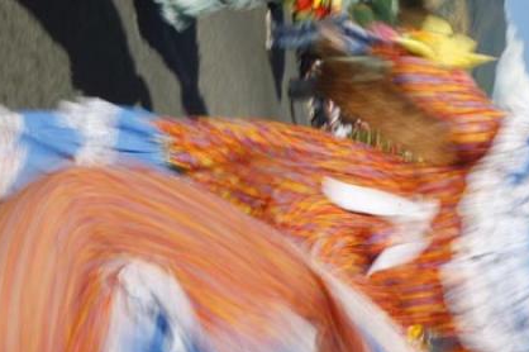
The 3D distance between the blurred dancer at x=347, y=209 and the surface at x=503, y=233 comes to 0.35 m.
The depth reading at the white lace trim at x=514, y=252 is 2.99 m.
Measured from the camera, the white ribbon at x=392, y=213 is 3.10 m away.
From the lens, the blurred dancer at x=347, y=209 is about 3.12 m away.
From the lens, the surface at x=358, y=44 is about 3.25 m away.
